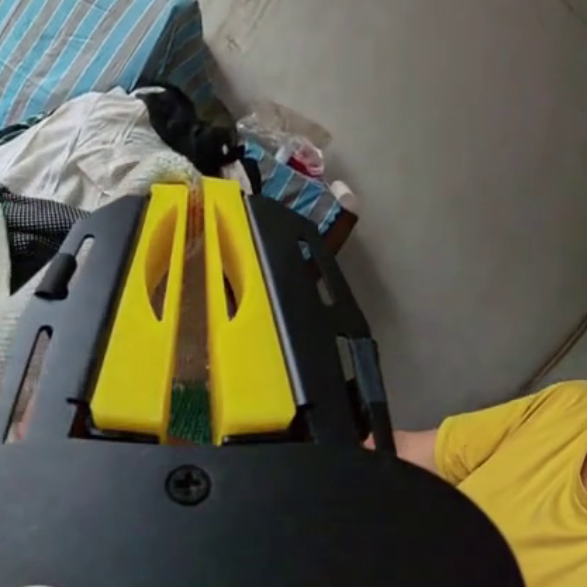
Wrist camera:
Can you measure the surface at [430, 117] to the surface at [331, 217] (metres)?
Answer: About 1.09 meters
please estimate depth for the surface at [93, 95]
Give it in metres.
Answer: About 0.95 meters
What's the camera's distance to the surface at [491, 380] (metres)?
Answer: About 3.00 meters
